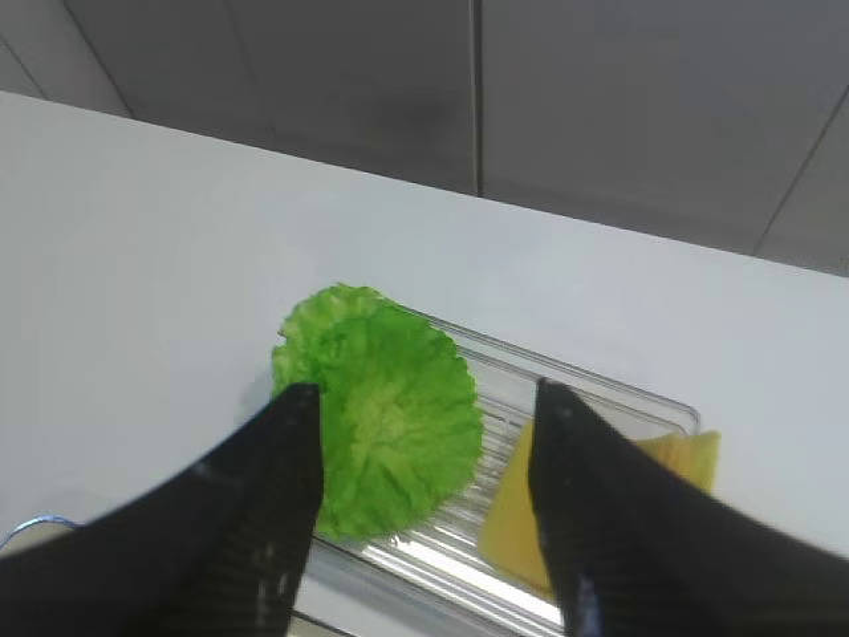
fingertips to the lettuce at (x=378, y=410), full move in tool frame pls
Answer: left: 1.0 inches, then down: 4.7 inches, then forward: 7.9 inches
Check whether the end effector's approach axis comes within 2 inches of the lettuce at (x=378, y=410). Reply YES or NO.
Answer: NO
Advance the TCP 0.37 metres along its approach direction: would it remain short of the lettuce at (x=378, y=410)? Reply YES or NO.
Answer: NO
